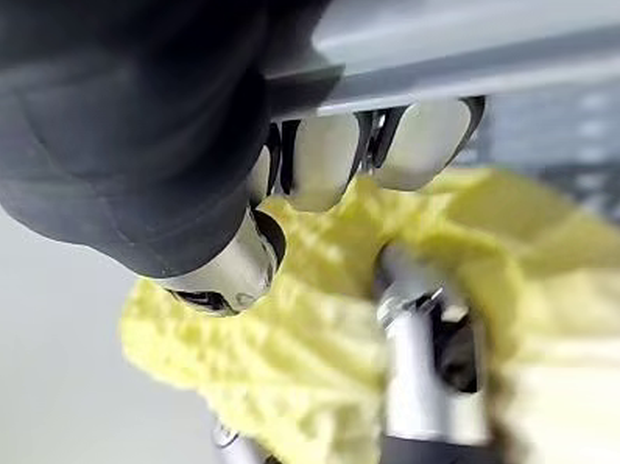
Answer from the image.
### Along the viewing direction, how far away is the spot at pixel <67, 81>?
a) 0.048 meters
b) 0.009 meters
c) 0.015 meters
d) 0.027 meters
a

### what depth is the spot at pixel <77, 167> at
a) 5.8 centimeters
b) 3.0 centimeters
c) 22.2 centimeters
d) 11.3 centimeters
a

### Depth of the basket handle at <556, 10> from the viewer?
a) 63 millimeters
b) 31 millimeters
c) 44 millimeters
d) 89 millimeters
a

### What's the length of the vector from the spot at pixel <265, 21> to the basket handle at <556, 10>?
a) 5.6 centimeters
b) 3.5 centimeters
b

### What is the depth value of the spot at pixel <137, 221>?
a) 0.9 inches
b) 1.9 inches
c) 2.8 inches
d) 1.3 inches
c

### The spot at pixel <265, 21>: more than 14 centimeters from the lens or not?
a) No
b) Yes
a

